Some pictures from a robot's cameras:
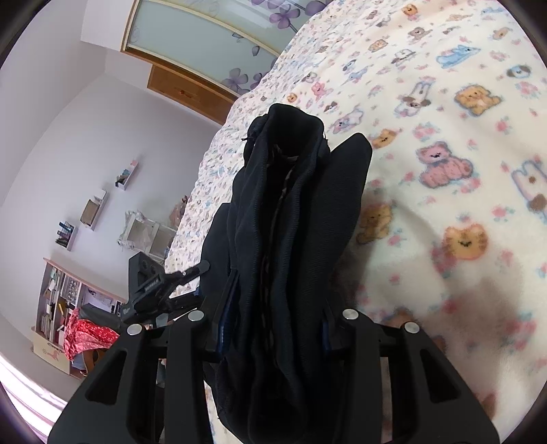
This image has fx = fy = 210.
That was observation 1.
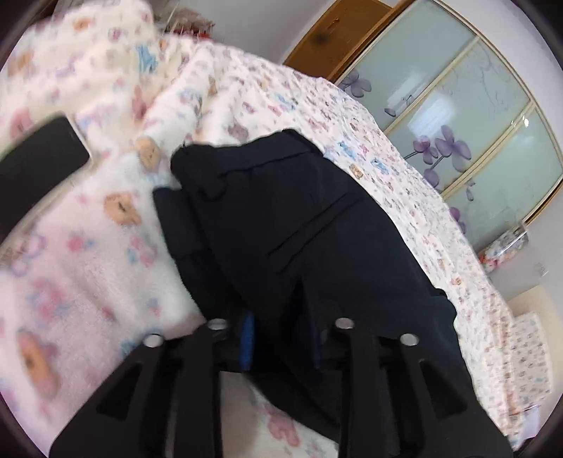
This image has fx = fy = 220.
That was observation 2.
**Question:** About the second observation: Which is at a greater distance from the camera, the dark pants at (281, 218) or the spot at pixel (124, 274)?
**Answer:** dark pants at (281, 218)

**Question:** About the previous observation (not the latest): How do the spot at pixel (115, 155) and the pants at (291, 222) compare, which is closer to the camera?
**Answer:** pants at (291, 222)

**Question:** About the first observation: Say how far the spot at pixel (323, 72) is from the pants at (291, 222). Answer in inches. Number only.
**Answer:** 12.5

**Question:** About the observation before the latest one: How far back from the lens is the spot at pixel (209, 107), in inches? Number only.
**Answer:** 111.1

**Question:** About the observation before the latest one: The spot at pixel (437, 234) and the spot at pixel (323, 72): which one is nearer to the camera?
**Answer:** spot at pixel (437, 234)

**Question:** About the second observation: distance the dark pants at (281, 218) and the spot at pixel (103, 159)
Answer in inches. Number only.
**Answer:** 4.6

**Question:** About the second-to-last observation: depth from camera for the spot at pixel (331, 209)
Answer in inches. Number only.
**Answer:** 3.7

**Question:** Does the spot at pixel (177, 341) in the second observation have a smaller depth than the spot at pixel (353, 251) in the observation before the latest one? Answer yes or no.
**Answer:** yes

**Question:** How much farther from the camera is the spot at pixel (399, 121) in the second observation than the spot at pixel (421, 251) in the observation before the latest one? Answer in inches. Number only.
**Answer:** 60.6

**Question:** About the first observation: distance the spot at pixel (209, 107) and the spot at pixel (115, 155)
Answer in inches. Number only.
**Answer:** 62.7

